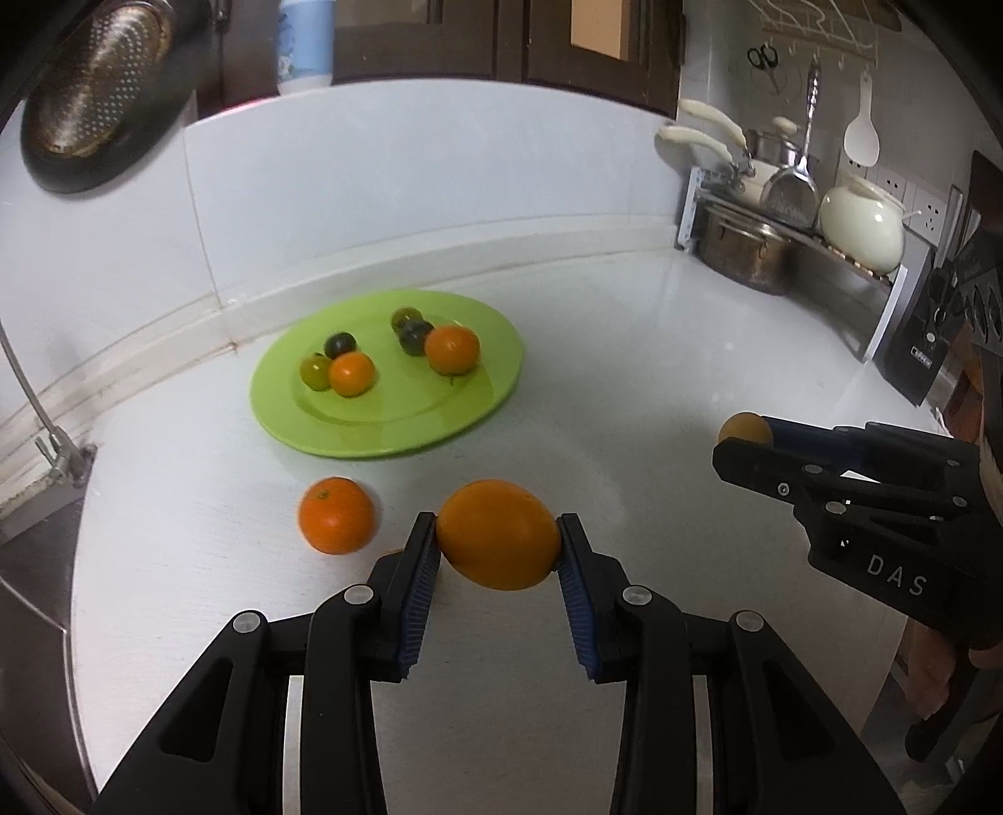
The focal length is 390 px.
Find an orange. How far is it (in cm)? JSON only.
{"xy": [496, 533], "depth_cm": 9.4}
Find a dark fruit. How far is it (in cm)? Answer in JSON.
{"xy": [339, 343], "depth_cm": 28.6}
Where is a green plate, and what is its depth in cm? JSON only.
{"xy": [412, 409], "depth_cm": 26.3}
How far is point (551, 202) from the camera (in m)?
0.450
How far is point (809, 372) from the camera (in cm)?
33.7
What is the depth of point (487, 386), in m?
0.266
